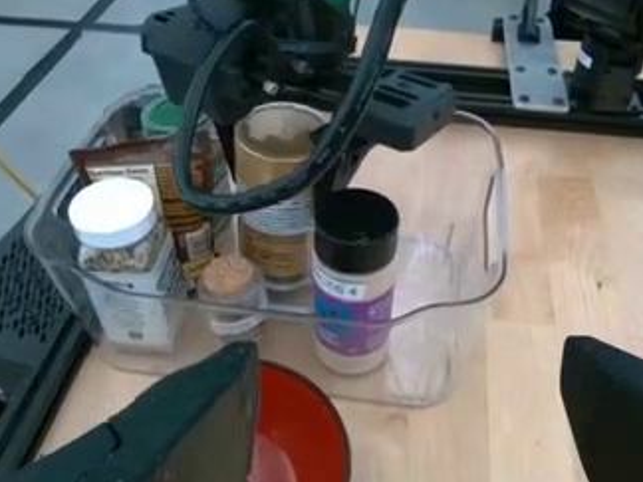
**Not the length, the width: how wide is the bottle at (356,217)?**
43 millimeters.

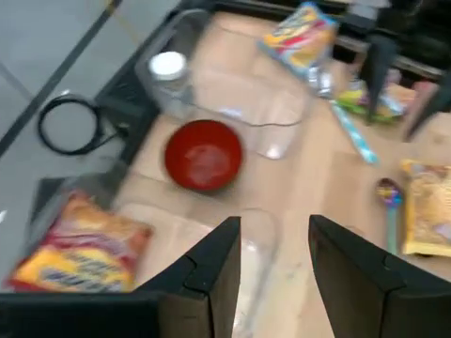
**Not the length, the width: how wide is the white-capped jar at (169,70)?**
50 millimeters.

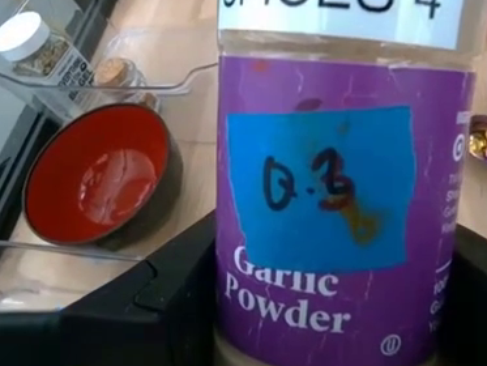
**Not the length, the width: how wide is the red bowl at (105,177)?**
111 millimeters.

